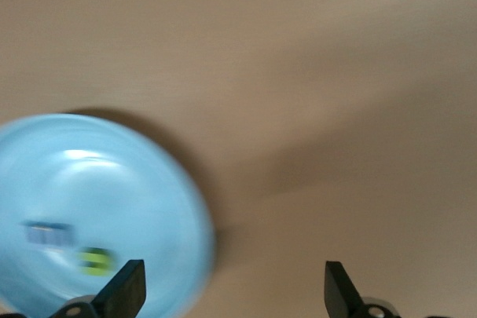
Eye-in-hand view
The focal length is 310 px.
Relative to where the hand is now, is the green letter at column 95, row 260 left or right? Hmm, left.
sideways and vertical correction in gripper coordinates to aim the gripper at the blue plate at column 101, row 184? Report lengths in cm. It's 11.6 centimeters left and 3.7 centimeters up in the gripper's frame.
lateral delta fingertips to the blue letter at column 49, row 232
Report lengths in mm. Probably 166 millimeters left.
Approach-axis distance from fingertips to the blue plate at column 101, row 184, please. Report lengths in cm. Something like 9.0 centimeters.
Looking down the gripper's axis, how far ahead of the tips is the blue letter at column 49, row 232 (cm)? I'd say 9.5 centimeters.
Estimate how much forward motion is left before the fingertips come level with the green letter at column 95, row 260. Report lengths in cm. Around 9.5 centimeters forward.
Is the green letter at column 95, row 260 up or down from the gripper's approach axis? Shift down.
